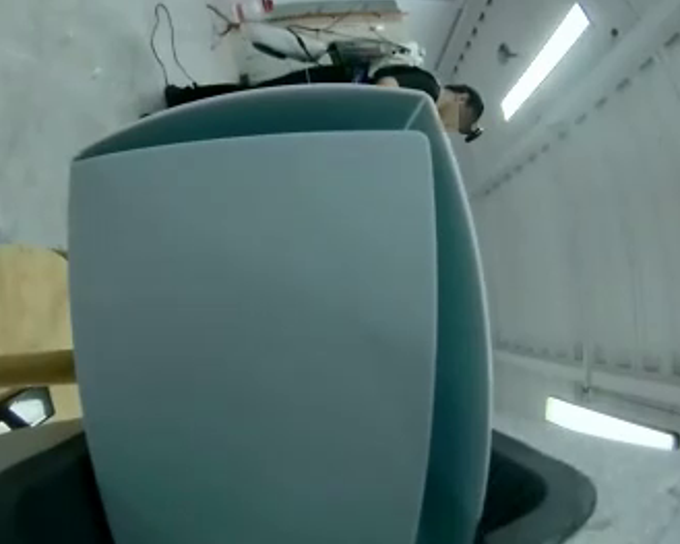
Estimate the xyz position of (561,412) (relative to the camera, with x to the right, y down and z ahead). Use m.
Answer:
(1.761, 1.105, 2.173)

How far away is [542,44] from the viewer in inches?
89.71

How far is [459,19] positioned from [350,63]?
3.31 meters

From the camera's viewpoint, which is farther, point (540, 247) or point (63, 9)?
point (540, 247)

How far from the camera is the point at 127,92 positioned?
1001mm

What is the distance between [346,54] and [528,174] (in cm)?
253.0

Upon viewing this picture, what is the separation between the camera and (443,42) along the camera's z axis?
3663mm

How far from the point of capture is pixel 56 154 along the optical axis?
25.63 inches

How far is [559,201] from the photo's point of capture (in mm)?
2534

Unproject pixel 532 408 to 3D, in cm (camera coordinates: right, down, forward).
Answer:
(208.1, 145.8, 305.4)

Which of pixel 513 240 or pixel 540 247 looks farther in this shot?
pixel 513 240

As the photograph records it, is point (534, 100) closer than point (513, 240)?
Yes

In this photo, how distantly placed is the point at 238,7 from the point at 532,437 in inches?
208.94

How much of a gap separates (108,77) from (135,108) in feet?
0.67

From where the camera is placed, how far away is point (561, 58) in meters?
1.75

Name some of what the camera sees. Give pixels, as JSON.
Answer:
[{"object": "folder", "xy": [273, 427]}]

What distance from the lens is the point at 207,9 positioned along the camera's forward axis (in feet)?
6.68

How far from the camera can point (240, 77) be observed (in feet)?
10.01
